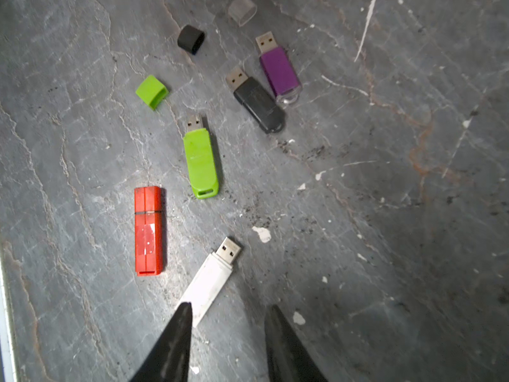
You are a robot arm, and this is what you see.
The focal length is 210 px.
Question: How far is the purple drive at (277, 67) displaced sideways from the gripper fingers? Roughly is fine.
Answer: right by 3 cm

Question: How far do the arm's fingertips sit from the white usb drive at (213, 273)? Roughly is fine.
Answer: ~4 cm

Question: Which way should I jog the tool to line it up with the black cap, left or right?
Answer: left

Question: remaining end effector advance to the purple drive at (277, 67)? Roughly is fine.
Answer: ~11 cm

Question: Along the gripper's pointing direction, would the black cap lie beyond a 30 cm advance?
Answer: no

